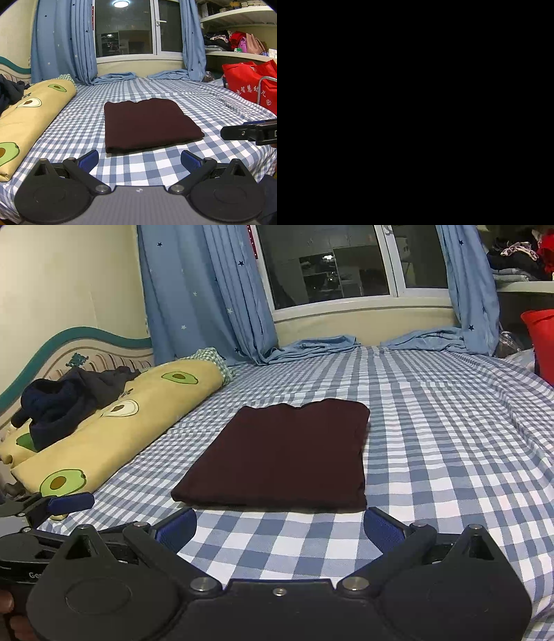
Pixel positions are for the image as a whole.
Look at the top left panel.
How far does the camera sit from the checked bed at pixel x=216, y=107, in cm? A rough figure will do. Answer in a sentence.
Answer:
The distance between the lens and the checked bed at pixel x=216, y=107 is 60 cm.
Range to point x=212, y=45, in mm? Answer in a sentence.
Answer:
The estimated depth of point x=212, y=45 from the camera is 1199 mm.
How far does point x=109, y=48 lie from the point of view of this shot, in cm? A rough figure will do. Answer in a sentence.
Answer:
The distance from the camera to point x=109, y=48 is 148 cm.
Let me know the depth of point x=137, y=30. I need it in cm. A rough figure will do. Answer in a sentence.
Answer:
Relative to the camera, point x=137, y=30 sits at a depth of 145 cm.
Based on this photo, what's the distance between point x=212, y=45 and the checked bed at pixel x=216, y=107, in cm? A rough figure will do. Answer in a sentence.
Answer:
The 3D distance between point x=212, y=45 and the checked bed at pixel x=216, y=107 comes to 114 cm.
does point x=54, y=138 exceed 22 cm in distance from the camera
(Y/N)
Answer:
Y
